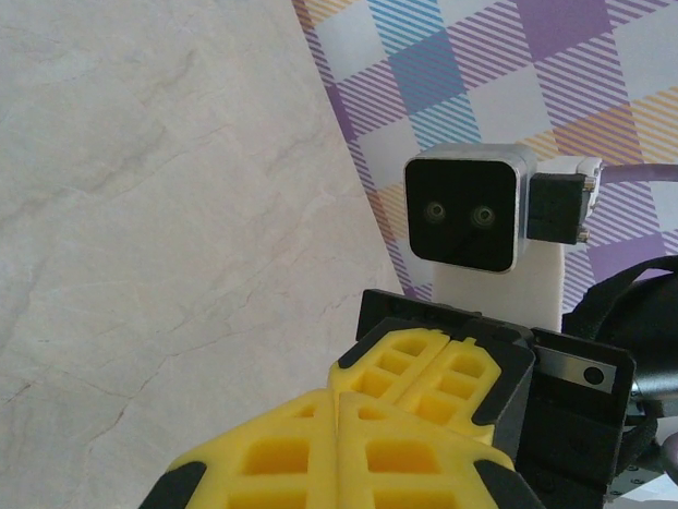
I need to know: is point (273, 459) over 5.1 inches from the camera?
[1] No
[2] Yes
1
Point (391, 301) is how far from the camera?
[1] 6.9 inches
[2] 3.4 inches
1
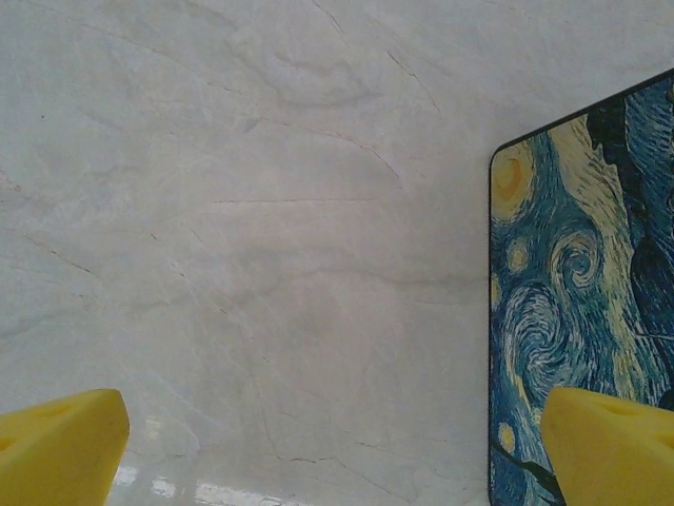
I need to know: is point (472, 122) over 8 inches from the camera?
[1] No
[2] Yes
2
Point (522, 485) is how far from the camera?
[1] 9.5 inches
[2] 6.7 inches
[3] 13.3 inches
[4] 4.8 inches
1
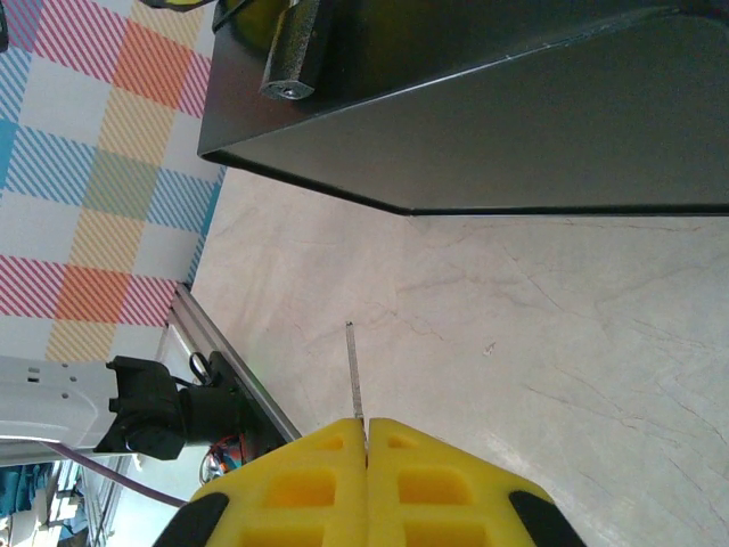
I need to know: is point (91, 364) over 40 inches from the camera?
[1] No
[2] Yes
1
Point (136, 234) is how far from the camera?
[1] 103.8 inches
[2] 52.9 inches
[3] 203.4 inches
[4] 27.0 inches
4
